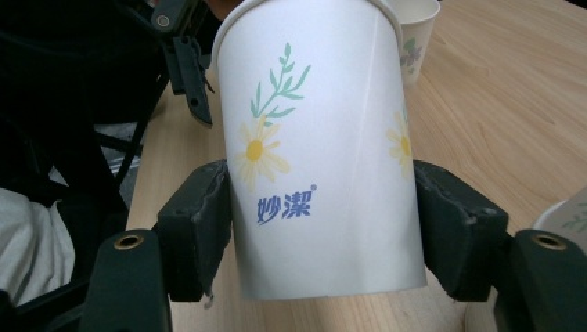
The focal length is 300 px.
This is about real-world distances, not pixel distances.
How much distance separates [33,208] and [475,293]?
367 millimetres

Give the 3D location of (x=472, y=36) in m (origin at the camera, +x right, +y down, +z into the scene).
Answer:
(0.243, -0.175, 0.401)

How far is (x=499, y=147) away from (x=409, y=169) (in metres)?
0.247

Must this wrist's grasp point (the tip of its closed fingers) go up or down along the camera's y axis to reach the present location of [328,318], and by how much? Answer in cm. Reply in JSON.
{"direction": "down", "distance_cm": 9.3}

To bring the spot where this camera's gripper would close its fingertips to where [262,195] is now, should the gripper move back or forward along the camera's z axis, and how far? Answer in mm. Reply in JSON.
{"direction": "back", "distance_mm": 36}

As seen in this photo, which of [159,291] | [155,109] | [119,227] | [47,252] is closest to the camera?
[159,291]

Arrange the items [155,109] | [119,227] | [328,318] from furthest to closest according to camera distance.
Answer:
1. [155,109]
2. [119,227]
3. [328,318]

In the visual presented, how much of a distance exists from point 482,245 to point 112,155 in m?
1.416

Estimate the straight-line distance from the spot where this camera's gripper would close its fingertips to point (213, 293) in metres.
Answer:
0.154

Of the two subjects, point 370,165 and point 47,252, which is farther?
point 47,252

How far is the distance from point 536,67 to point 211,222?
41.8 cm

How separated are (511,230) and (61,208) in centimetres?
40.7

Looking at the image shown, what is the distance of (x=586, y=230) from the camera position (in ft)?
0.307

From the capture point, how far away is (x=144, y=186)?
31.0cm

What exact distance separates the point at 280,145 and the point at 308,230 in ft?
0.070

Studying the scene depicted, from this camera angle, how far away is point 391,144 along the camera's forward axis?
7.6 cm

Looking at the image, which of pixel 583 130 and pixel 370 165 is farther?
pixel 583 130

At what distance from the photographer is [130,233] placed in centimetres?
6.9

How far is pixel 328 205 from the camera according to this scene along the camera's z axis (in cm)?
7.0

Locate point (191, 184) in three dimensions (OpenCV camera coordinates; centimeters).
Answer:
(-2.7, 0.5, 8.0)

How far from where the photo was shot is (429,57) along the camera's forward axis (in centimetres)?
38.4

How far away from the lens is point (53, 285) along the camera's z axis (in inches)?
9.07

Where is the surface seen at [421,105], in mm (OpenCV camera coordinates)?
(140, -66, 324)

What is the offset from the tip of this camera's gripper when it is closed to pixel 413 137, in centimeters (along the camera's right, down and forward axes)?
(11.0, -3.7, 18.3)

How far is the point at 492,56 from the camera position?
36.5 centimetres

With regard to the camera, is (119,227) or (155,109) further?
(155,109)

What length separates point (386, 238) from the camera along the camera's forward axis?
71 mm
